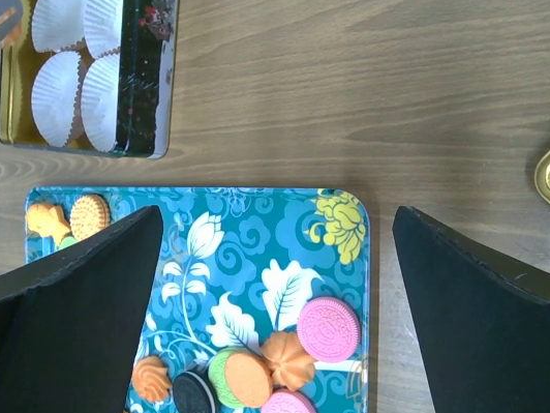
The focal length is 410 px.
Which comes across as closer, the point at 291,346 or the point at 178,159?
the point at 291,346

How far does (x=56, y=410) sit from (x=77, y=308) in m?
0.021

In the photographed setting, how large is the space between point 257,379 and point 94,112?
269 millimetres

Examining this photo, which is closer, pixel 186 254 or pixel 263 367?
pixel 263 367

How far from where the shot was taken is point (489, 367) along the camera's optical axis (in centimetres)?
8.7

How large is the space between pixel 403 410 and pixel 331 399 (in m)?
0.049

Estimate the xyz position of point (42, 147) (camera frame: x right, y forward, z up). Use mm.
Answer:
(-211, 364, 54)

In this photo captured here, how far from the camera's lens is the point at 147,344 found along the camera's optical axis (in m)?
0.365

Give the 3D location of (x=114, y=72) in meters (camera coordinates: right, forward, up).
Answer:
(-0.139, 0.348, 0.116)

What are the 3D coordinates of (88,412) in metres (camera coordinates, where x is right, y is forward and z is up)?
(-0.046, 0.099, -0.051)

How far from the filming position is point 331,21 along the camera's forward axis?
0.916ft

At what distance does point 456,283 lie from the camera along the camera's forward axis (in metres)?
0.103

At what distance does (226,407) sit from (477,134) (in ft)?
0.895

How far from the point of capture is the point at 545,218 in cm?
22.2

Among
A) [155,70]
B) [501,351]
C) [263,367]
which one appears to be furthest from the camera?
[155,70]

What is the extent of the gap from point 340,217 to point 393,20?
0.436 feet

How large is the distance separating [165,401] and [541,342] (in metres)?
0.355

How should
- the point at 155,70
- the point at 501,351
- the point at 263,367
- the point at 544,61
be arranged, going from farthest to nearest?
the point at 155,70 → the point at 263,367 → the point at 544,61 → the point at 501,351

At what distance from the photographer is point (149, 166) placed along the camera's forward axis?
36.5cm

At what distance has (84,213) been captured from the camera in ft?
1.266

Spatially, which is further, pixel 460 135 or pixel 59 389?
pixel 460 135

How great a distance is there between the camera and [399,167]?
0.852 ft

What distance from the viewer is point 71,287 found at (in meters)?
0.089
